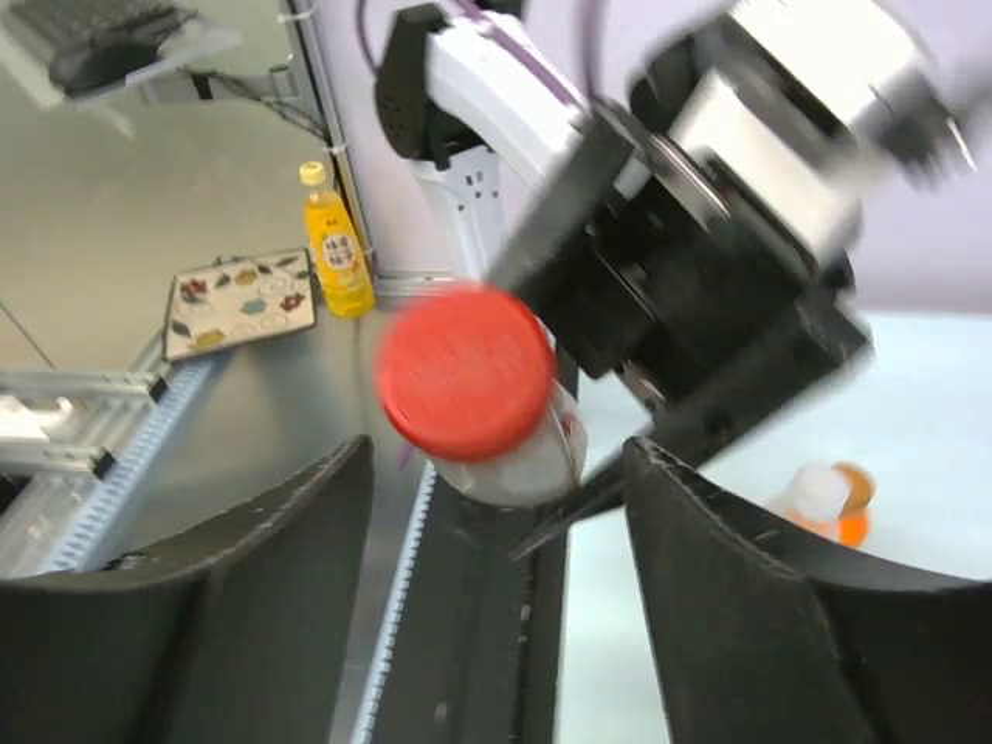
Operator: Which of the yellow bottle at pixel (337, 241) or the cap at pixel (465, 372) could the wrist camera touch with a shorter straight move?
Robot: the cap
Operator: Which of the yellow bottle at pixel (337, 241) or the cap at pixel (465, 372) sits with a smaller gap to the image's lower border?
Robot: the cap
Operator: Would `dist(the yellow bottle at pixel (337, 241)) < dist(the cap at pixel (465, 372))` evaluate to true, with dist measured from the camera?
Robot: no
